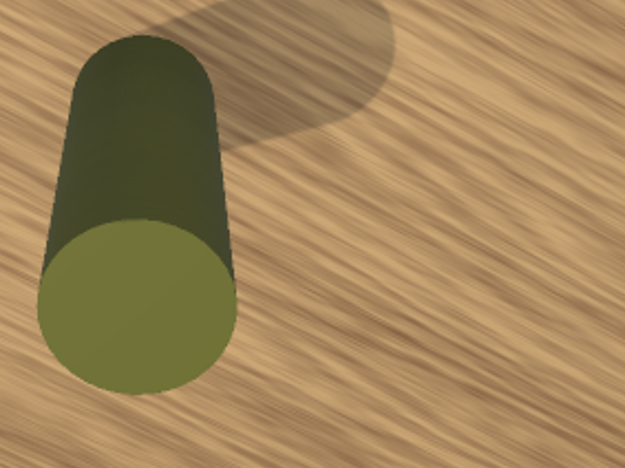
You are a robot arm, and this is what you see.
Q: How much distance separates the camera from the cylinder located at (140,224)? Answer in centimeters. Just the number.
A: 14.6
Q: How far is pixel (237,173) from me, looking through this camera? Answer in centimeters. Just the number.
A: 22.1
Q: How far does the camera sit from pixel (230,166)? Answer in centimeters. Just the number.
A: 22.0
Q: I'm trying to figure out if pixel (358,210) or pixel (160,160) is closer to the camera. Which?
A: pixel (160,160)
Q: Estimate depth: pixel (537,111). Answer in centimeters. Just the number.
A: 22.2
Q: Distance between pixel (537,111) and the cylinder located at (140,224) please
Answer in centimeters. Just the number.
A: 9.6
